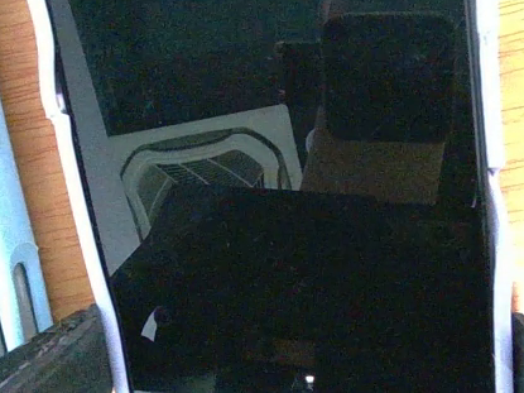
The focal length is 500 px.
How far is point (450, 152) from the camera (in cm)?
8.3
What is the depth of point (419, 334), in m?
0.087
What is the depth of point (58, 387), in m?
0.070
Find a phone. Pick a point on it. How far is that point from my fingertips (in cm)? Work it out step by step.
Where the fingertips would meet: pixel (307, 342), depth ≈ 9.5 cm
Phone: pixel (270, 62), depth ≈ 8.3 cm
Forward = object depth − fingertip depth = 8.3 − 9.5 = -1.2 cm
Right of the fingertips ≈ -0.6 cm
Down from the fingertips ≈ -5.1 cm
Distance = √(forward² + right² + down²) = √((-1.2)² + (-0.6)² + (-5.1)²) = 5.3 cm
